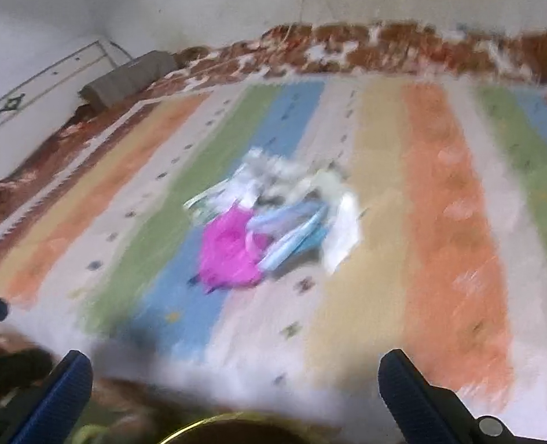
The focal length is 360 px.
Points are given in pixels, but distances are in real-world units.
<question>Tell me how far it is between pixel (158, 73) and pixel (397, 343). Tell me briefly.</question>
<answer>51.6 inches</answer>
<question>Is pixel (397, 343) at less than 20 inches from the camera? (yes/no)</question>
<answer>yes</answer>
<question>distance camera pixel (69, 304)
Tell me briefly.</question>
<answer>Looks like 17.8 inches.</answer>
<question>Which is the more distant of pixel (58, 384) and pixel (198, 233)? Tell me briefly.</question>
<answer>pixel (198, 233)</answer>
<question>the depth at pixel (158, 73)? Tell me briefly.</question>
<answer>Looks like 49.9 inches.</answer>
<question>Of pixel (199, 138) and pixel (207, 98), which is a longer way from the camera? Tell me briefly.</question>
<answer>Pixel (207, 98) is the more distant one.</answer>
